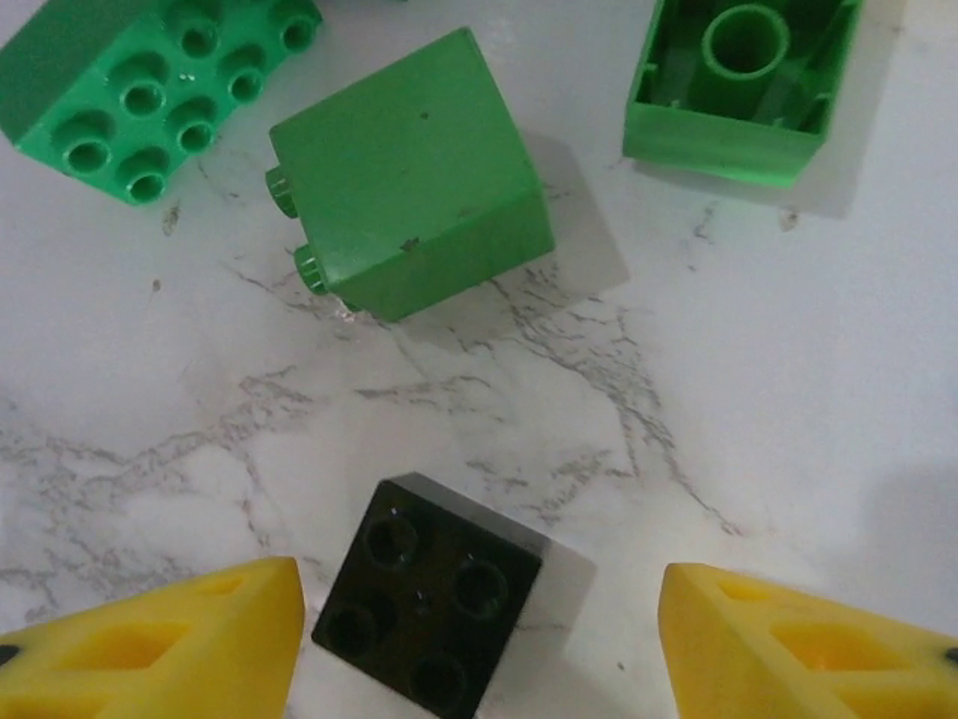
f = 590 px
If tape were laid horizontally from the left edge of the picture, which would it reach only using more tape, the long green brick at (117,89) or the small black plastic brick at (437,572)?
[a] the small black plastic brick [b] the long green brick
[a]

Going straight to the small black plastic brick at (437,572) from the long green brick at (117,89), does the wrist move toward the image's right or left side?
[a] right [b] left
[a]

